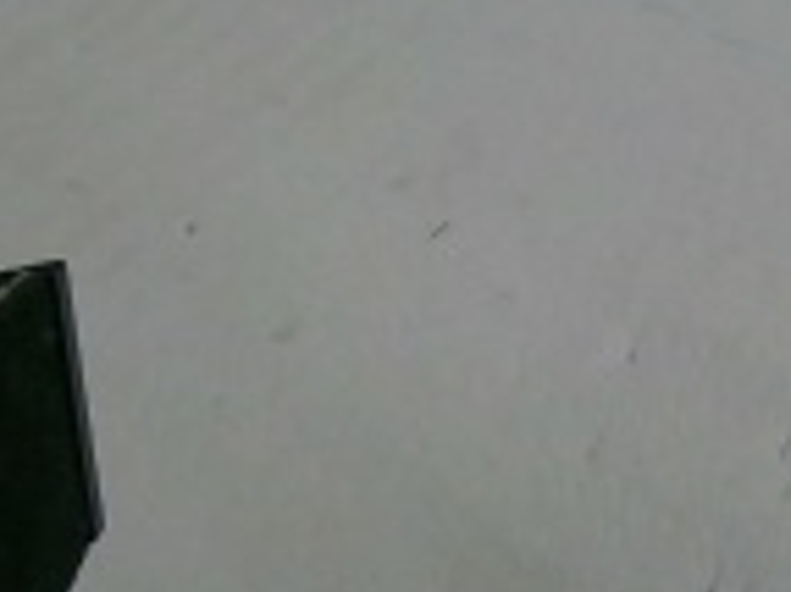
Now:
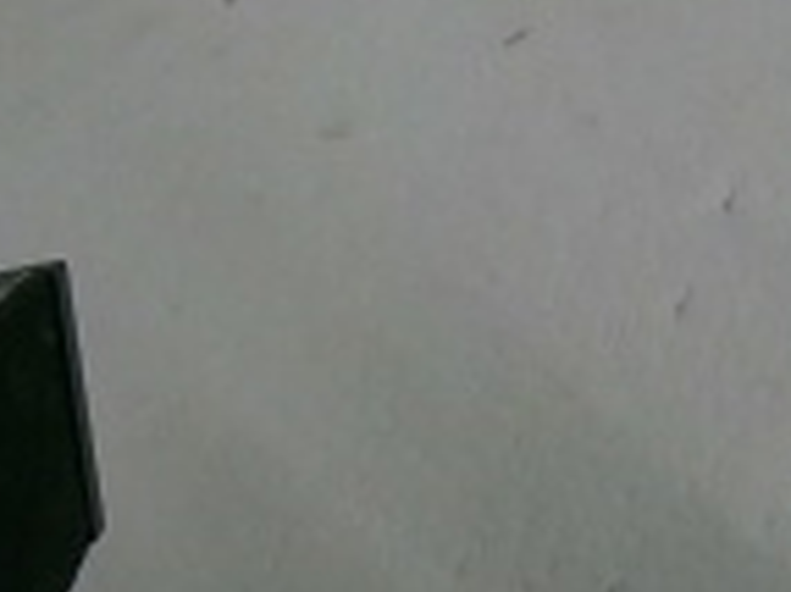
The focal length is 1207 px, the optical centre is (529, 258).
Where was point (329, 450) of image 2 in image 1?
out of view
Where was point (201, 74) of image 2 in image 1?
[169, 297]
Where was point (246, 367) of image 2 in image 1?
[213, 550]
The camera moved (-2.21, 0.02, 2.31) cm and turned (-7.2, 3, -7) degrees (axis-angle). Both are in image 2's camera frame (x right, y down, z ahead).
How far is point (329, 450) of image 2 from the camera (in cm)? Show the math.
Same point in image 1: out of view, so can't triangulate
Depth ≈ 14.2 cm
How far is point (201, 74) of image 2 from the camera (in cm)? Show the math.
Same point in image 1: (169, 297)
Lens distortion: small
Corrected for the turn = (169, 297) rotated by (7.2, -3, 7) degrees = (104, 95)
Parallax in x = 104 - 201 = -97 px
Pixels from centre = 104 - 529 = -425 px
Depth = (focal length × move right - pixels from centre × move ahead) / parallax = (1207 × (-2.21) - (-425) × 2.31) / (-97) = (-2667.47 - (-981.75)) / (-97) = -1685.72 / (-97) = 17.4 cm
